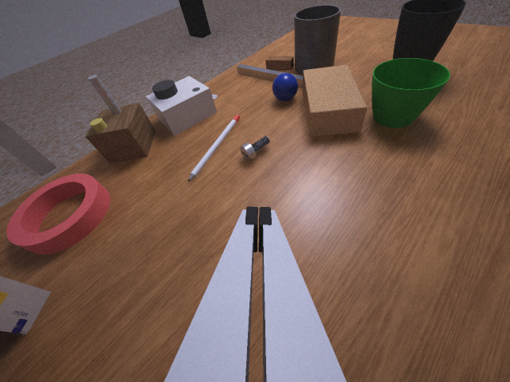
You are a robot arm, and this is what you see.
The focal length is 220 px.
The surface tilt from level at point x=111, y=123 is 1 degree.
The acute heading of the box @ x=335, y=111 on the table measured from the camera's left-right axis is 87 degrees.
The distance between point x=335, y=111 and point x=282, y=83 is 4 in.
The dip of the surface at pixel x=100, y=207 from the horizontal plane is 90 degrees.
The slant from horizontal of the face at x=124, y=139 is 90 degrees.
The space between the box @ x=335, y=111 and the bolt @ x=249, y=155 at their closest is 2 in.
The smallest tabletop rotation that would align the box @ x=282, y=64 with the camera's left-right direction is 22 degrees.
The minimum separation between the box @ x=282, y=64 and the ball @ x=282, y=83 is 3 in.
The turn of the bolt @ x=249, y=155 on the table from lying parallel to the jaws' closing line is 40 degrees.
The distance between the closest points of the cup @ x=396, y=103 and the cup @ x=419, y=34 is 2 in.
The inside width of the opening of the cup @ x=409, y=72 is 3 in.
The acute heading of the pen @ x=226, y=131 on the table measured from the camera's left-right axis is 66 degrees.
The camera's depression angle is 51 degrees.
